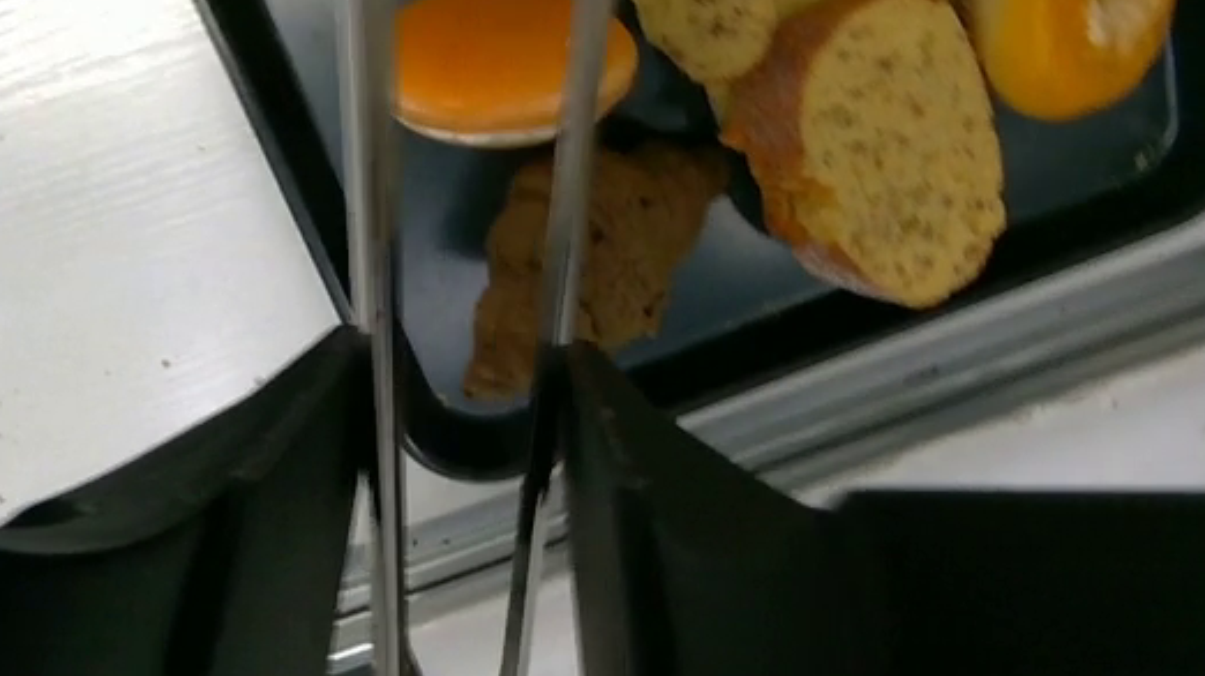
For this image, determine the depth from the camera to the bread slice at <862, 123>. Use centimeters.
About 28.8 centimeters.
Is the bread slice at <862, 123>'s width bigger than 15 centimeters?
No.
